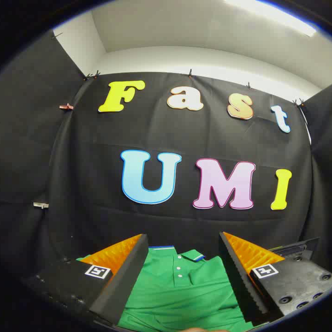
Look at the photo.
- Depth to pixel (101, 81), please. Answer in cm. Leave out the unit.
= 93.2
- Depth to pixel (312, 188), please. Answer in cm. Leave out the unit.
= 76.8
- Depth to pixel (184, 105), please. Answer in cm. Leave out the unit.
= 89.4
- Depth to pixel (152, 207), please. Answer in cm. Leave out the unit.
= 76.1
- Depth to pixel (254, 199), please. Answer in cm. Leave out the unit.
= 76.8
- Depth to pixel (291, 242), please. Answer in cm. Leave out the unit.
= 68.3
